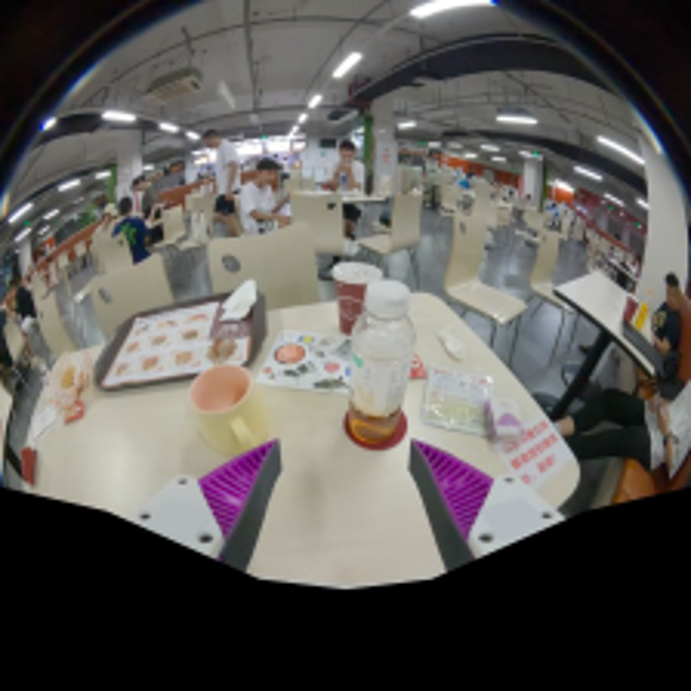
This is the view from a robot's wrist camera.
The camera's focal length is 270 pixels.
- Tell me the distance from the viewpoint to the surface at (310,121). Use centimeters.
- ~546.1 centimeters
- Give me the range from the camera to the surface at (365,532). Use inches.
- ~9.6 inches
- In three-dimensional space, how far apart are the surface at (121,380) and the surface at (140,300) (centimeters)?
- ~44.0 centimeters
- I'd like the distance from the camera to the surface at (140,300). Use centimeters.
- ~69.7 centimeters
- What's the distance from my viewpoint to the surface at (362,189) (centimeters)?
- ~242.4 centimeters
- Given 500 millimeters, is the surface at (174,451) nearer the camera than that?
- yes
